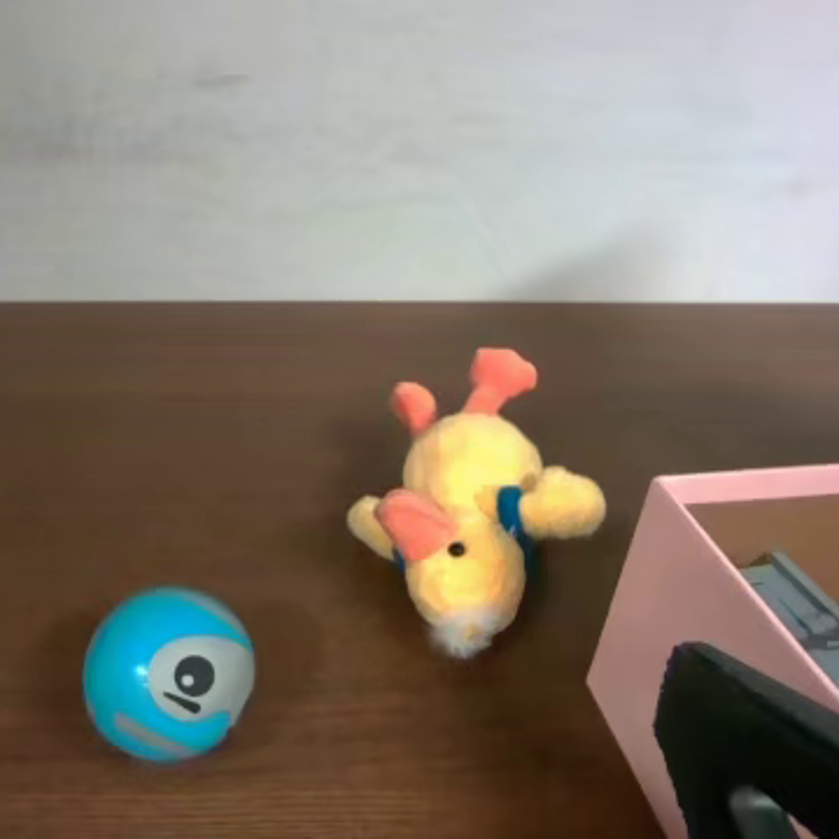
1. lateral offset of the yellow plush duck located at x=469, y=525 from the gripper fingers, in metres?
right 0.067 metres
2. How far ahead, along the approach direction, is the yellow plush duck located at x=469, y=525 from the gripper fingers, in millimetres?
192 millimetres
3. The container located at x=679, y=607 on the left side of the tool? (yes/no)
no
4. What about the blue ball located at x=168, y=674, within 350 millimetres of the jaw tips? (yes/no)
yes
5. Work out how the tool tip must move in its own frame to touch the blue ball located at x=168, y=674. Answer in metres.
left 0.044 metres, down 0.105 metres, forward 0.109 metres
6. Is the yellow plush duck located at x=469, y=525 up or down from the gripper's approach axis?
down
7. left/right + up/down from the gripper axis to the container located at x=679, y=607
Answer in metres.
right 0.116 metres, down 0.083 metres
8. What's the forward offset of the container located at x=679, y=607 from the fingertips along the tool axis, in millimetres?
115 millimetres
